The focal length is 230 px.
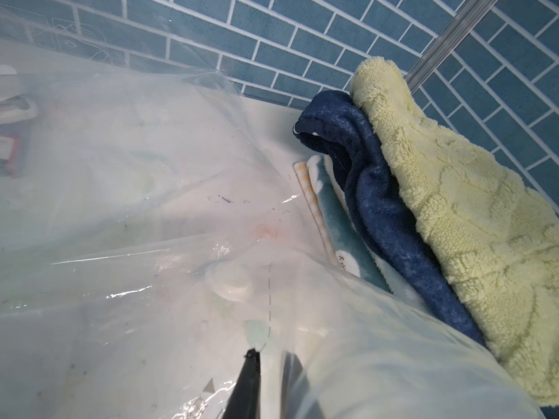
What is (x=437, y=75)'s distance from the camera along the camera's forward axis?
23.25 inches

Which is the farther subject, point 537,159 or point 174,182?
point 537,159

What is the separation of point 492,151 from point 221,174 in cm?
55.5

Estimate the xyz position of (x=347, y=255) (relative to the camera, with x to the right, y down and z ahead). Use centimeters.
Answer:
(9.2, 6.1, 32.1)

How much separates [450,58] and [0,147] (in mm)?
798

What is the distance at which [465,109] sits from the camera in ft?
1.792

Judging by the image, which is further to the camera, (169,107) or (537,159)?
(537,159)

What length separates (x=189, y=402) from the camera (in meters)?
0.200

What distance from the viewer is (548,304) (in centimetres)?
19.9

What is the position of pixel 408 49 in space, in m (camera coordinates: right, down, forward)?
(0.293, -0.340, 0.565)

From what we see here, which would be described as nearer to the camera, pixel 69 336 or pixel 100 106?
pixel 69 336

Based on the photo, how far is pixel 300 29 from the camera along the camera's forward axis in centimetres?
44.9

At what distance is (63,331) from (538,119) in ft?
2.463

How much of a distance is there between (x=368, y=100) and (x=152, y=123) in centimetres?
29.3

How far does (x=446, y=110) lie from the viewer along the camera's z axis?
577 millimetres

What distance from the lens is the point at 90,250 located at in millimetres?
225

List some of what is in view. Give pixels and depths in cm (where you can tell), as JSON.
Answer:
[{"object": "bag", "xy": [124, 217], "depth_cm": 25.6}, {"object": "round white valve", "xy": [231, 280]}, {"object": "dark blue blanket", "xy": [371, 182], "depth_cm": 27.9}, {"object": "yellow blanket", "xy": [487, 235], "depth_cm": 22.1}]

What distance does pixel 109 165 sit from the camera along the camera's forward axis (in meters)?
0.279
